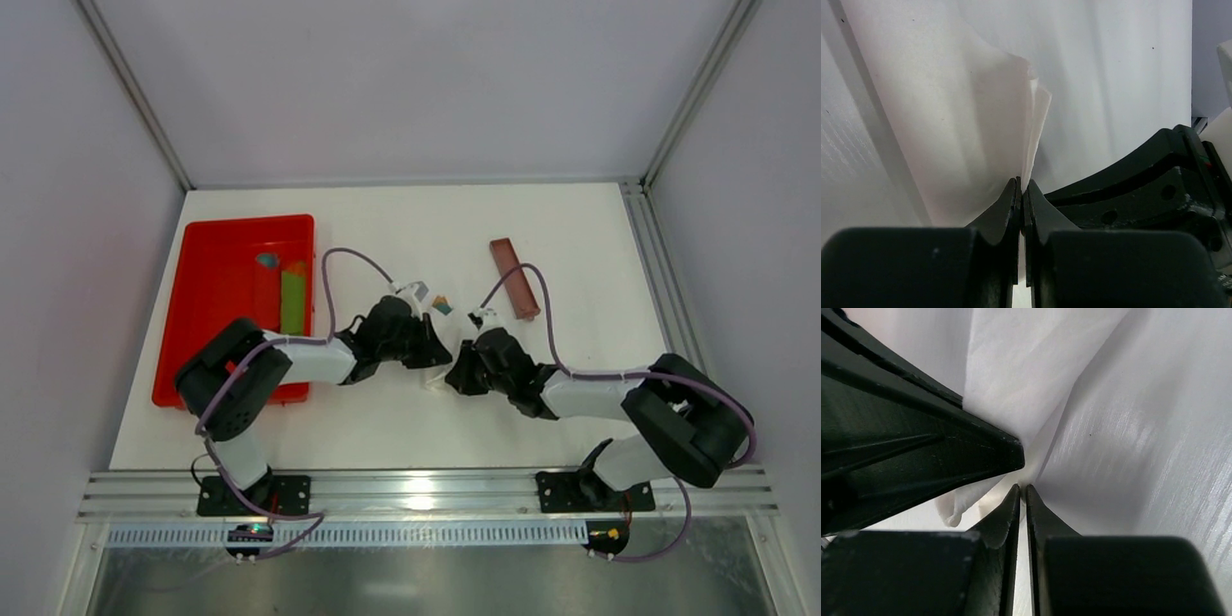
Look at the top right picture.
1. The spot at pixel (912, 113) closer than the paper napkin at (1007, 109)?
Yes.
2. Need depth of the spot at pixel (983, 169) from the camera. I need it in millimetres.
~164 mm.
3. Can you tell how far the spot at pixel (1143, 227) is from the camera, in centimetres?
~11.8 cm.
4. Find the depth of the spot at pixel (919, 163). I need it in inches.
~5.5 in.
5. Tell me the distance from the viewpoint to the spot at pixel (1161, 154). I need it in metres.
~0.127 m.
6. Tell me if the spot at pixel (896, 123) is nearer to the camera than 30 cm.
Yes.
